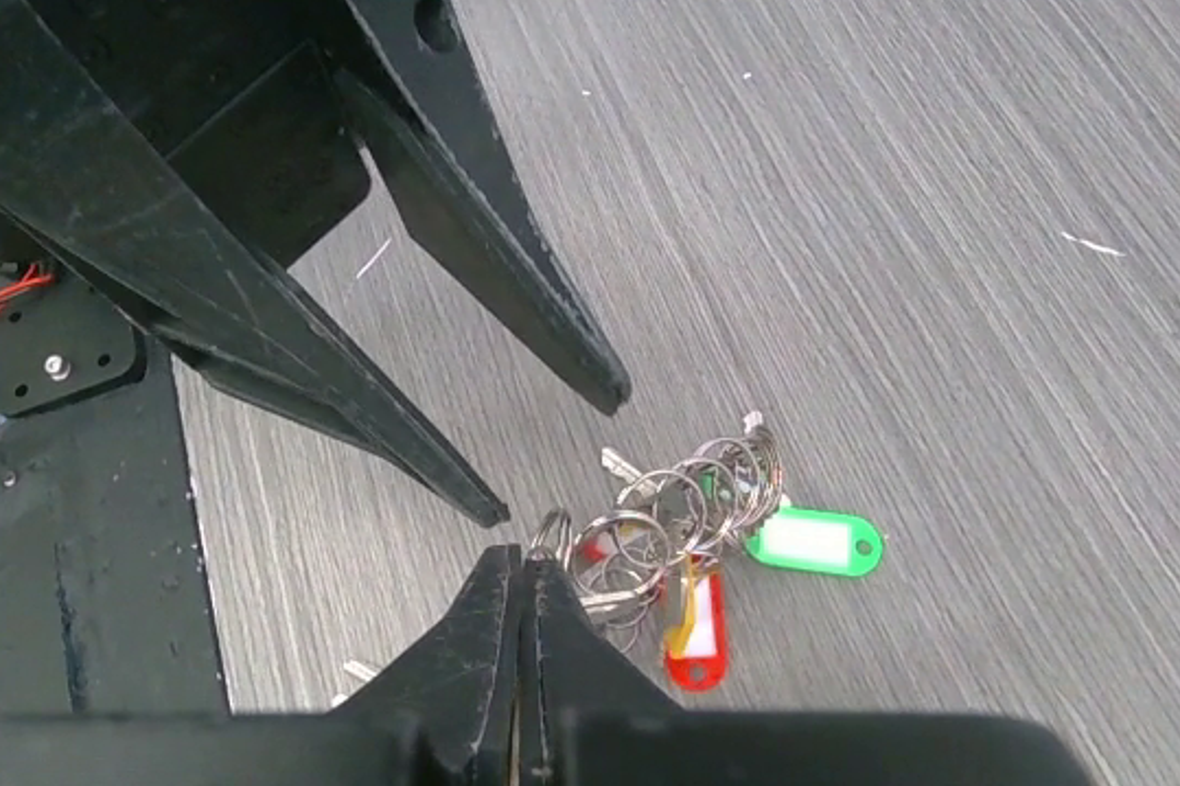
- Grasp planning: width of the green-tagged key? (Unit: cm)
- 2.2 cm
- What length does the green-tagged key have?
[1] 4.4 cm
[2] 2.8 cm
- [1] 4.4 cm
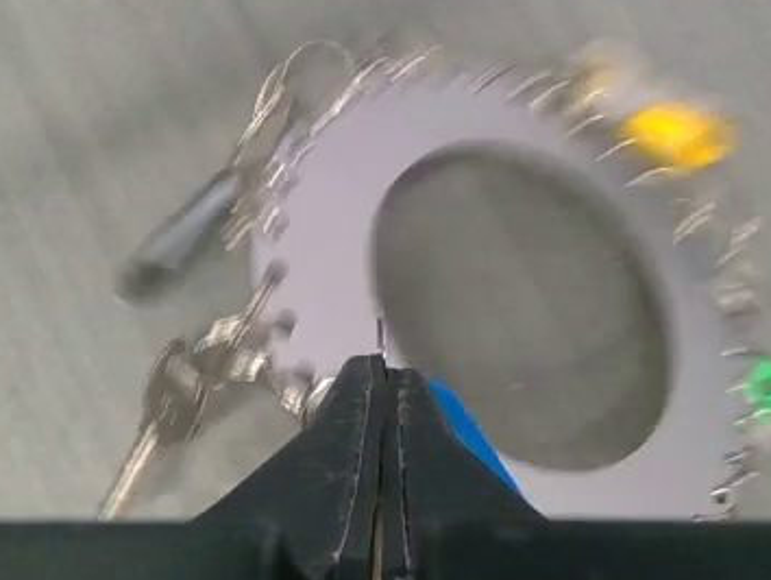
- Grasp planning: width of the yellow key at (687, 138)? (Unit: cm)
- 2.0 cm
